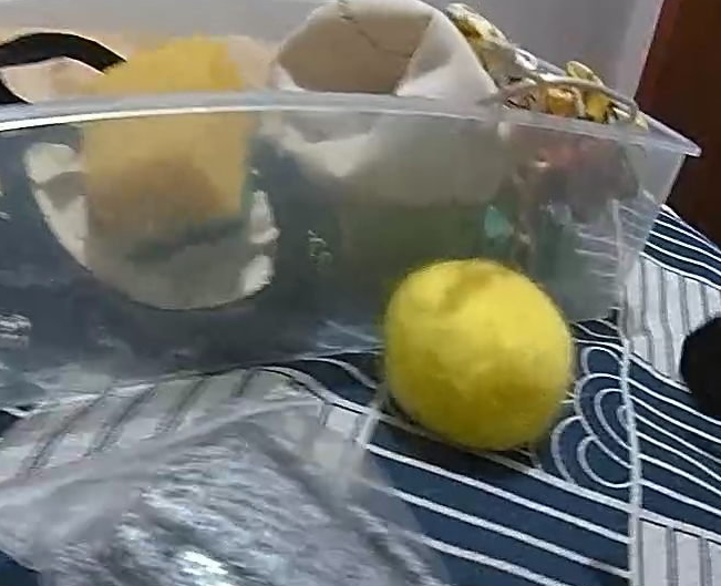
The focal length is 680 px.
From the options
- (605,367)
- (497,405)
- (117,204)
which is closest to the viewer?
(117,204)

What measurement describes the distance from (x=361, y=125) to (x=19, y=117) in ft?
0.224

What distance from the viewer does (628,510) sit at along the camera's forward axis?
157mm

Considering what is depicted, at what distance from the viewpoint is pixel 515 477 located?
0.520 ft

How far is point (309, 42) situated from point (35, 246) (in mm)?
117

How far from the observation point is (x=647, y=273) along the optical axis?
0.269 metres

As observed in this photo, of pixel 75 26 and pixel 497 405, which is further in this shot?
pixel 75 26

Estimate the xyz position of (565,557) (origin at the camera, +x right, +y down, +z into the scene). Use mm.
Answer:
(48, 56, 140)

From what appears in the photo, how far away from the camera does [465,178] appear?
165 mm

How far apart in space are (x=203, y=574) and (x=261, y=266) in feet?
0.242

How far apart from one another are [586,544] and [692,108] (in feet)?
7.315

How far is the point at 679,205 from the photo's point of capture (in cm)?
207.7

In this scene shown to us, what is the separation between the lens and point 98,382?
14.9 centimetres

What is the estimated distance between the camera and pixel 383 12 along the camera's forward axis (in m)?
0.183

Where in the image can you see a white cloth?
(392, 83)

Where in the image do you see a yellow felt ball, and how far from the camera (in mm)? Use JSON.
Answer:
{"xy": [479, 356], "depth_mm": 148}

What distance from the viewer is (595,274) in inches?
8.60

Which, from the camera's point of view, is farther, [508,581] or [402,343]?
[402,343]

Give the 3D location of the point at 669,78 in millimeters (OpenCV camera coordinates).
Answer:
(1054, -752, 2060)

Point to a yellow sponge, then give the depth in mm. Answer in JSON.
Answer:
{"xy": [163, 161], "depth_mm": 124}
